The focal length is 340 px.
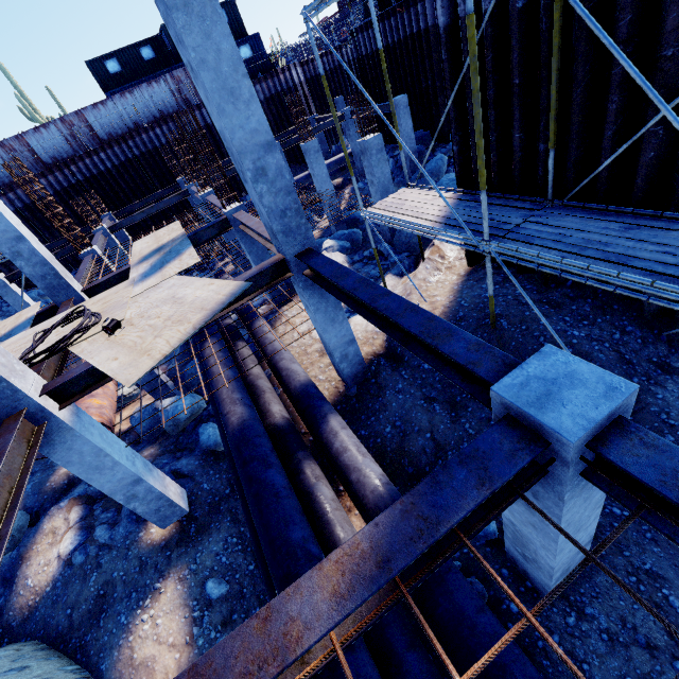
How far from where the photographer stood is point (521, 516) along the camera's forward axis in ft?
10.8

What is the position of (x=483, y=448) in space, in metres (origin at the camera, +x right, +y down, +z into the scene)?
(0.97, 0.74, 2.30)

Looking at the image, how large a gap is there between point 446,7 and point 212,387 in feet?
27.4

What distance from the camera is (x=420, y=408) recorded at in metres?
6.98

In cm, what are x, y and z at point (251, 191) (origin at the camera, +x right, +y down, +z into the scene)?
(-141, -238, 546)

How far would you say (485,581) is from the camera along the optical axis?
4.51 metres

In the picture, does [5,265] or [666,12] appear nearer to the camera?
[666,12]

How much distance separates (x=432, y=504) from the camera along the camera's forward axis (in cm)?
214

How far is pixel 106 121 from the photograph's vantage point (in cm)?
2397

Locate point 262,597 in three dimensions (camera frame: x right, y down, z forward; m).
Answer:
(-1.49, 4.99, 6.55)

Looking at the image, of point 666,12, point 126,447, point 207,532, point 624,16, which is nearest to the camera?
point 666,12

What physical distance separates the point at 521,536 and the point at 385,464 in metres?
3.37

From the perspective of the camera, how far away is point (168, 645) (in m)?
5.98

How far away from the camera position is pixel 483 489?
2.11 metres

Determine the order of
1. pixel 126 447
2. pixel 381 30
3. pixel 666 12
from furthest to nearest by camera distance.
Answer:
pixel 381 30 > pixel 126 447 > pixel 666 12

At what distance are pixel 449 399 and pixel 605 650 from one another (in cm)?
392

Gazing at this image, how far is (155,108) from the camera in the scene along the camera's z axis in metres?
24.9

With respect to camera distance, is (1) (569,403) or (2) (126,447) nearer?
(1) (569,403)

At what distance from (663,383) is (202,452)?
10.1 m

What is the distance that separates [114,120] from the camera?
2414 centimetres

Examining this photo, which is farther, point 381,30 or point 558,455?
point 381,30

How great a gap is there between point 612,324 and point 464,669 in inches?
221

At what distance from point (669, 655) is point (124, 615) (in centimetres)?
836
